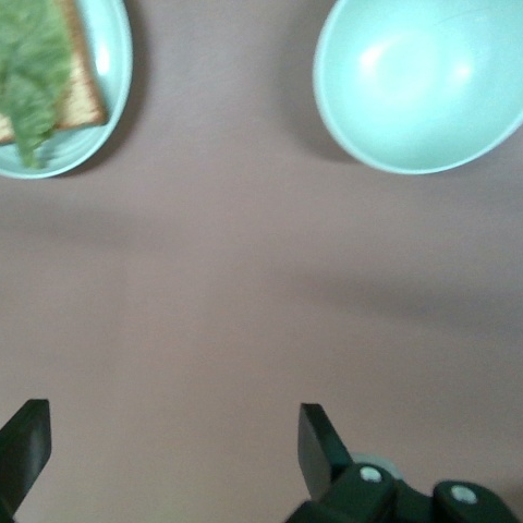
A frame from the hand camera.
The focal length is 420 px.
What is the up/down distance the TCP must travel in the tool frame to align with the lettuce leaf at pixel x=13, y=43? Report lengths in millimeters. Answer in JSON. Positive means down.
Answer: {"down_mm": -221}
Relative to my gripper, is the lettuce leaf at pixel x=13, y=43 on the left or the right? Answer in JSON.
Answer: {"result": "left"}
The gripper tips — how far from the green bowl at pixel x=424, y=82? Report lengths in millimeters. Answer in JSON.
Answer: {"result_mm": 289}
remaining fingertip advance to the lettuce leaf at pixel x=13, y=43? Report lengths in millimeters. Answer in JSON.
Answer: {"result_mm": 182}
